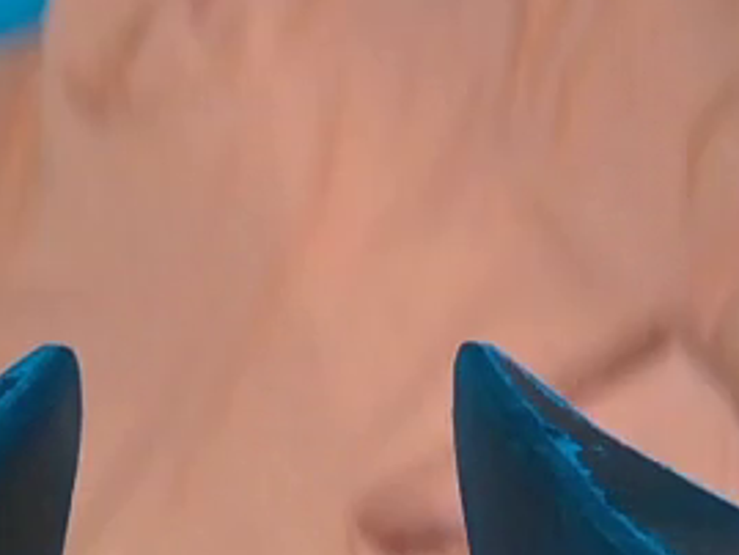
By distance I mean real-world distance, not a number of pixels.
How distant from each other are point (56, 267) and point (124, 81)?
0.07 m

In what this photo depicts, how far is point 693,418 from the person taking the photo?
0.35 metres

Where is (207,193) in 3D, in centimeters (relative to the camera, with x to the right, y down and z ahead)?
(-5.4, -2.8, 35.3)

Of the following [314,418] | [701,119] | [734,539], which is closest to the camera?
[734,539]

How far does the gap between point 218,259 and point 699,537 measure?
282 mm

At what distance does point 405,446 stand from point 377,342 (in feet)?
0.12

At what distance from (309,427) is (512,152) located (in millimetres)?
112

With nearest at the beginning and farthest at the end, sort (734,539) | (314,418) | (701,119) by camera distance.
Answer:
(734,539) → (701,119) → (314,418)

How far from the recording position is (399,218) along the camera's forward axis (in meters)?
0.35

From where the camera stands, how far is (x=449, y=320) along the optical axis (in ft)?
1.15

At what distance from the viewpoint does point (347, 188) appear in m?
0.35

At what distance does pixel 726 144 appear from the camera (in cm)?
33.1

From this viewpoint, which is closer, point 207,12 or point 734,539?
point 734,539

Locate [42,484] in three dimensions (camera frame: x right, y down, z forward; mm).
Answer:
(-37, 24, 121)

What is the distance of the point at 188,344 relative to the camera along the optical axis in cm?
36.0

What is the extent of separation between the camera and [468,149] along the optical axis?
1.127 ft

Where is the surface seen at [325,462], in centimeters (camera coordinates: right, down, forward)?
(-1.5, 6.1, 36.2)

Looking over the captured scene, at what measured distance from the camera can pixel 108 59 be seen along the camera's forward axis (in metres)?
0.35

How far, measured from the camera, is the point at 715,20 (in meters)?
0.32

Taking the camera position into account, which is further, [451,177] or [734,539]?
[451,177]

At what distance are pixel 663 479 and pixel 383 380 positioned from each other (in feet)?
0.85

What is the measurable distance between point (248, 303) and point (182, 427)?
0.159 feet
